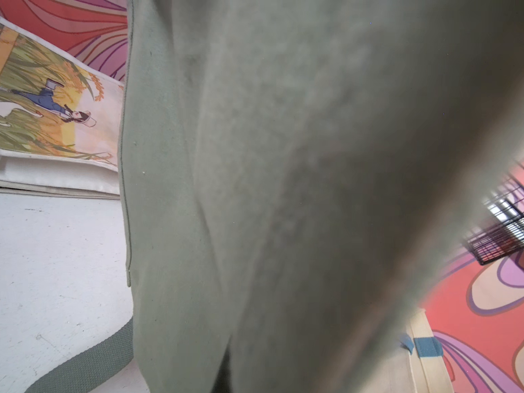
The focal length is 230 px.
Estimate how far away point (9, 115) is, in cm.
33.1
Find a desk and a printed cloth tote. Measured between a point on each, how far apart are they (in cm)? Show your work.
Desk: pixel (29, 280), depth ≈ 27.5 cm
Printed cloth tote: pixel (29, 105), depth ≈ 36.9 cm
Gap across the image ≈ 25.4 cm
Depth gap = 36.9 - 27.5 = 9.4 cm
Straight-line distance = sqrt(gap across the image^2 + depth gap^2) = sqrt(25.4^2 + 9.4^2) = 27.1 cm
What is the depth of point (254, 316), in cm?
6.5
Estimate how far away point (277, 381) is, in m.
0.06
